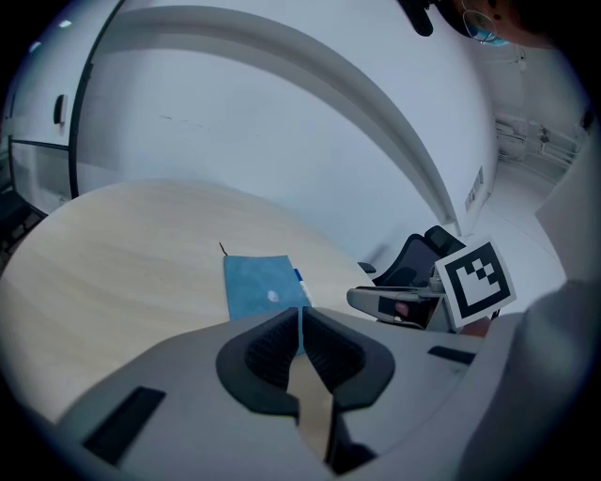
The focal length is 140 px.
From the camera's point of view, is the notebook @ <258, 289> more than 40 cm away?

no

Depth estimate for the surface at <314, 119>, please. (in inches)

approx. 23.3 in

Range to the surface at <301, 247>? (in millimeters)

approx. 489 mm

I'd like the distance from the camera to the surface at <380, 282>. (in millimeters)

approx. 1081 mm

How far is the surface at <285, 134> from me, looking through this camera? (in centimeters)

approx. 60.5 cm

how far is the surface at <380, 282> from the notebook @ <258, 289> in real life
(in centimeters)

approx. 114.8 cm

